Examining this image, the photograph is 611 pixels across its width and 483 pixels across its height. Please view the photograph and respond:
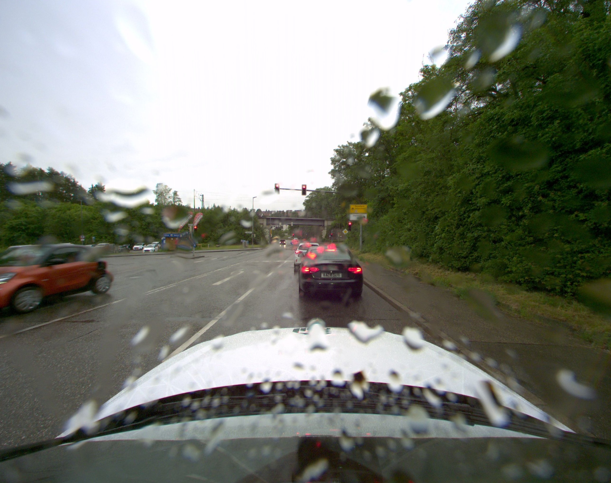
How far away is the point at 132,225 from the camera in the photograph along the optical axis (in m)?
54.1

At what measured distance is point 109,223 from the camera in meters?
55.2

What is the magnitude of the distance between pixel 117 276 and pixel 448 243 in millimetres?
11497

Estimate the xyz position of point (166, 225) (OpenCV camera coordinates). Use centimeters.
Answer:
(-3505, -410, 5872)

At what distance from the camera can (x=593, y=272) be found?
4150 mm

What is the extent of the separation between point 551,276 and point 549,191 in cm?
187

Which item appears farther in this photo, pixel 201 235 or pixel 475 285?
pixel 201 235

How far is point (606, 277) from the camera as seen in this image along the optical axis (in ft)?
13.3

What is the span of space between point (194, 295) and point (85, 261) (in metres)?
3.26

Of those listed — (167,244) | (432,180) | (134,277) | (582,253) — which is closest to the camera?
(582,253)

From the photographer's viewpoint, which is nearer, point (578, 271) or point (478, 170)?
point (578, 271)

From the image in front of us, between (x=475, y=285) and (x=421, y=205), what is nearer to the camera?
(x=475, y=285)

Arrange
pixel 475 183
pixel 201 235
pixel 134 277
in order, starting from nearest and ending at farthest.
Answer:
1. pixel 475 183
2. pixel 134 277
3. pixel 201 235

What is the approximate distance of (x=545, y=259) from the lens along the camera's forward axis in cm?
540

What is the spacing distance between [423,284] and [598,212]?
4.35 m

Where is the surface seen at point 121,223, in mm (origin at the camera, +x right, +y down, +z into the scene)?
(-42240, -4069, 53536)

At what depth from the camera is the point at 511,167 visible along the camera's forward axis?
5.74 m

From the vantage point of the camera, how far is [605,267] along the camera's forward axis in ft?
13.3

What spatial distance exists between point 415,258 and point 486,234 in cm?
462

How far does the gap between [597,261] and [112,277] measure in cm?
1197

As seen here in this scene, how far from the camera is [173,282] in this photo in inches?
352

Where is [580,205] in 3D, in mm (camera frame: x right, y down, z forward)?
(5436, -707, 4479)

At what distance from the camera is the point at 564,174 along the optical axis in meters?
4.71
